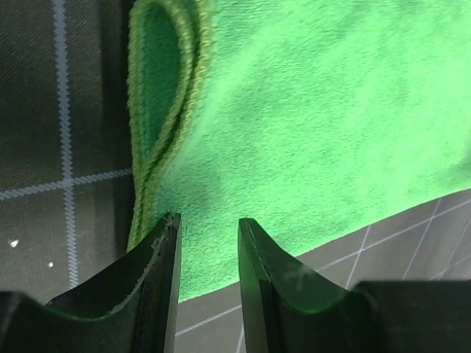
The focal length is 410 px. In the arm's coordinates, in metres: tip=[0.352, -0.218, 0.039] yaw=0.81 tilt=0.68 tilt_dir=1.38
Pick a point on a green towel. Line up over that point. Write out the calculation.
Green towel: pixel (314, 80)
Going straight down, the gripper lands at: (190, 208)
Gap right in the image ≈ 0.057 m
Gap up in the image ≈ 0.043 m
Image right, in the arm's axes = (cos(yaw), sin(yaw)) = (cos(0.81), sin(0.81)) = (0.689, 0.724)
Image up, in the arm's axes = (-sin(yaw), cos(yaw)) = (-0.724, 0.689)
Move = gap right · image right + gap up · image up = 0.057 · (0.689, 0.724) + 0.043 · (-0.724, 0.689) = (0.008, 0.071) m
Target = tip + move = (0.352, -0.218) + (0.008, 0.071) = (0.360, -0.147) m
Length of the move = √(0.008² + 0.071²) = 0.071 m
Lined up before the move (within 0.02 m)? 0.071 ≥ 0.02, so no
